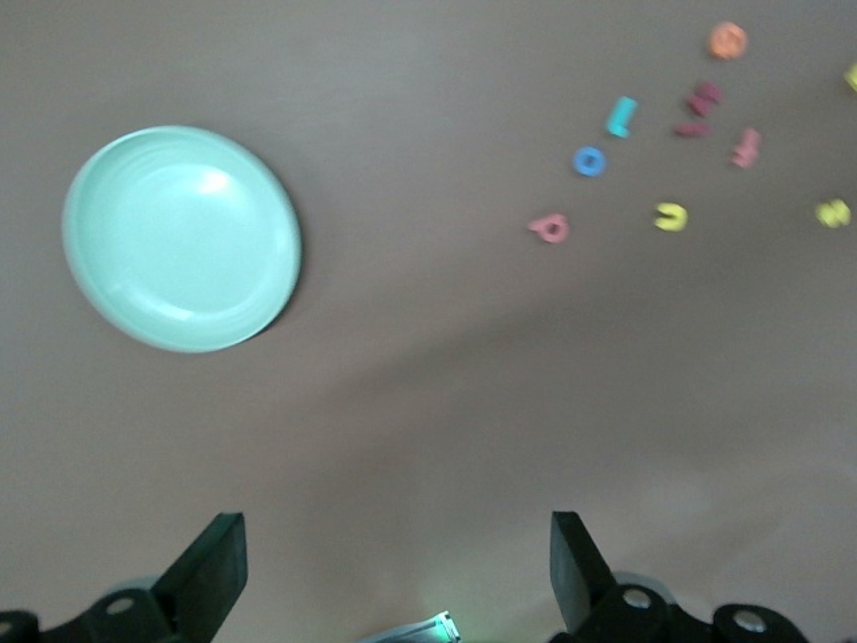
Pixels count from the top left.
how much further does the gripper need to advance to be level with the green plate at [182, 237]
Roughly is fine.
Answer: Approx. 322 millimetres.
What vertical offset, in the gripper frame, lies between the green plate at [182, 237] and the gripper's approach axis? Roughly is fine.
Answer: 117 millimetres up.
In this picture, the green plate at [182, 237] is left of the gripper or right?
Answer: Left.
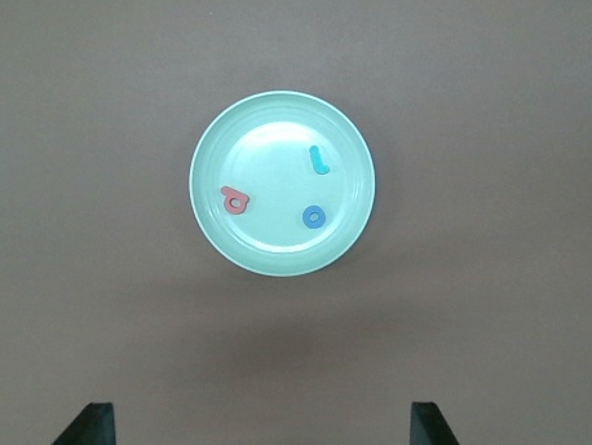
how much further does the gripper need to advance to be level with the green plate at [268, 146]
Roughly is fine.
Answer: Approx. 394 millimetres.
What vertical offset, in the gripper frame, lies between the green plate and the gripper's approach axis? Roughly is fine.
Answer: 112 millimetres up.
